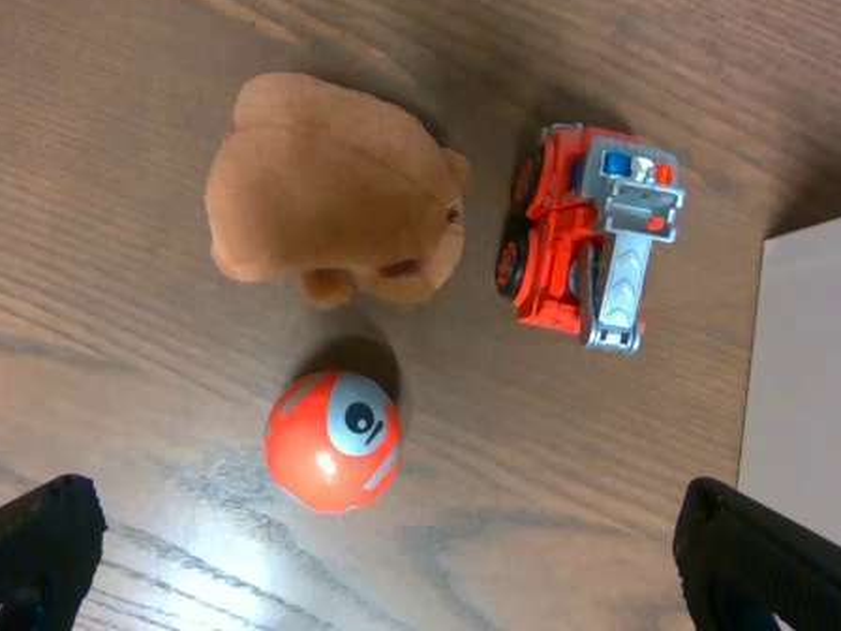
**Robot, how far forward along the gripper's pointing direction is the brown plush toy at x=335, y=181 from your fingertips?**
14.0 centimeters

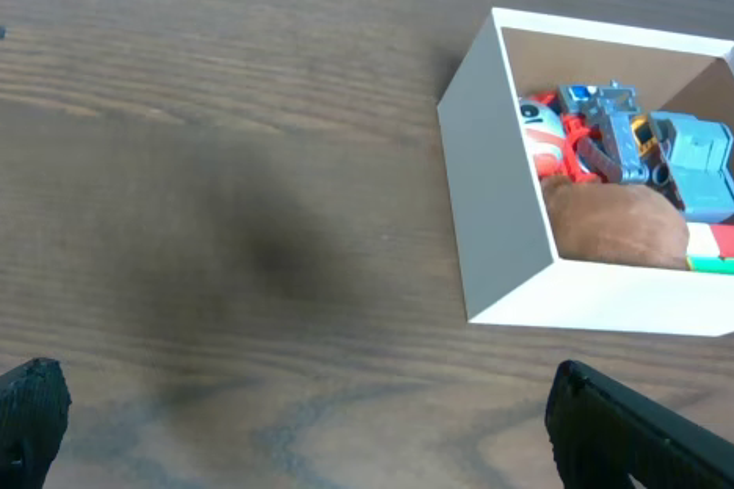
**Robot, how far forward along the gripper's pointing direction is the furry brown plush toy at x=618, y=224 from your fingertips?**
17.8 centimeters

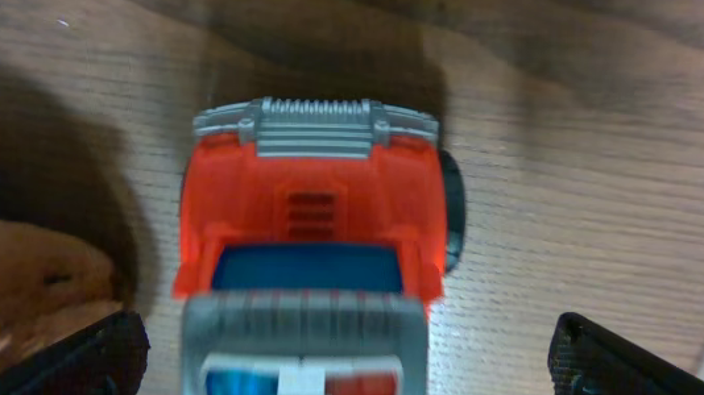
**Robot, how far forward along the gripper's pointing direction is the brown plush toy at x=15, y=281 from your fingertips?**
0.8 centimeters

